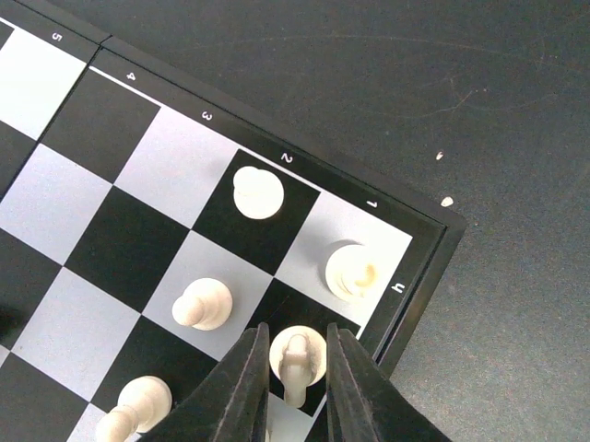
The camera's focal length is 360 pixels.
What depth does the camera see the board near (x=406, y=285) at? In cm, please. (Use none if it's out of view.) 11.4
